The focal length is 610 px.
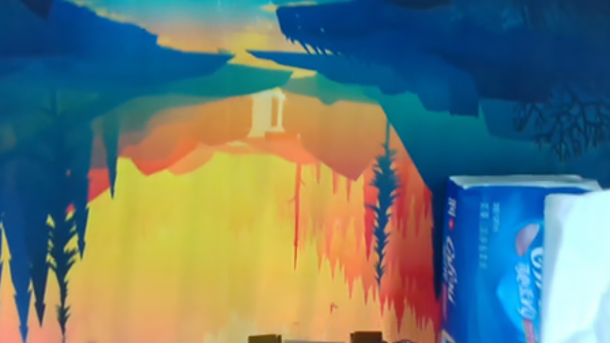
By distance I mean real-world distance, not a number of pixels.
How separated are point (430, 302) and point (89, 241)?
23.1 cm

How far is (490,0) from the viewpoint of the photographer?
0.397 m

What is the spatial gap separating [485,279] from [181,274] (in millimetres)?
193

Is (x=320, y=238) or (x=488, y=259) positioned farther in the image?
(x=320, y=238)

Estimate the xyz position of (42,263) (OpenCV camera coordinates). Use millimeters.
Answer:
(-165, 58, 393)

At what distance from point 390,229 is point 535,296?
0.100m

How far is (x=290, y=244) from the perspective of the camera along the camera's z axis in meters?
0.407

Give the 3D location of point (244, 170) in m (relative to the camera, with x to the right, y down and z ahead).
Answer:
(-0.039, 0.000, 0.397)

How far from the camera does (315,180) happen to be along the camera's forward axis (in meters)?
0.403

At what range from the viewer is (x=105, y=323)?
0.402m

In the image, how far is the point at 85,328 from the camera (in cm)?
40.1

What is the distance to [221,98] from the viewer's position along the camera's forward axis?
0.389m

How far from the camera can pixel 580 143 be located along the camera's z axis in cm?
41.7

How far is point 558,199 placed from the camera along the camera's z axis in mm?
365

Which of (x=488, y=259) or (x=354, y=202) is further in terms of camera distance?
(x=354, y=202)

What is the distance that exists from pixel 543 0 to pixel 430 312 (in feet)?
0.726

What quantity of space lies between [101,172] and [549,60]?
0.980 ft

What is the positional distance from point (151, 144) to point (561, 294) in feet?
0.889

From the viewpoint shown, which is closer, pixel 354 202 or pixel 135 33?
pixel 135 33

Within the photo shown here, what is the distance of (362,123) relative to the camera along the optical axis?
0.401m

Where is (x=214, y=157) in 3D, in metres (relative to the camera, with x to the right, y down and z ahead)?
(-0.058, -0.009, 0.393)
